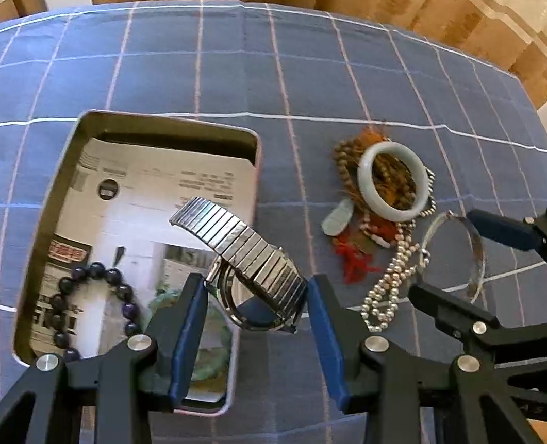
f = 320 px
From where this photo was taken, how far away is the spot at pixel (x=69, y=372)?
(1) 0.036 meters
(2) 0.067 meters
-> 2
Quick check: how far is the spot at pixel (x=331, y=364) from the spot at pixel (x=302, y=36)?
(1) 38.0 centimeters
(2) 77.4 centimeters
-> 1
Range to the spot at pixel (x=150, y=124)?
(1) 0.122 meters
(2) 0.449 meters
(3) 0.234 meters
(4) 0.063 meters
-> 3
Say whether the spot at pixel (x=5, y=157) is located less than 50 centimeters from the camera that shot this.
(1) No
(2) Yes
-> 2
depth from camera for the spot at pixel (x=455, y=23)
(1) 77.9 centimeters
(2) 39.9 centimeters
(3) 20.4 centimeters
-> 1
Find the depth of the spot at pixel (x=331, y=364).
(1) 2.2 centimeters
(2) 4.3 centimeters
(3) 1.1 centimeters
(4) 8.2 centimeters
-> 4
